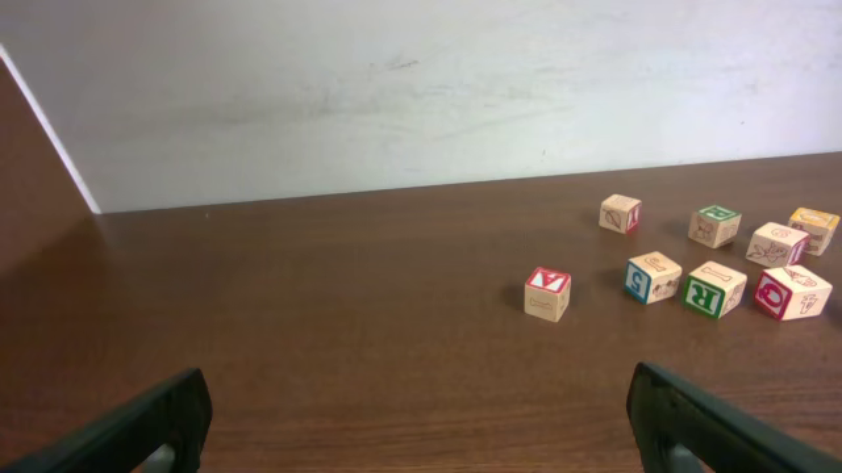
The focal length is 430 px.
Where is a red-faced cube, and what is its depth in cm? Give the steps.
Location: (549, 294)
Edge pixels: (541, 318), (552, 270)
Apparent size = √((552 - 541)² + (318 - 270)²) = 49 px
Actual size ≈ 4.1 cm
Distance from the camera = focal length · actual size / apparent size = 430 · 4.1 / 49 = 36.0 cm
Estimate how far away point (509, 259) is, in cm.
44.2
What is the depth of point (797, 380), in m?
0.28
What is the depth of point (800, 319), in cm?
32.9
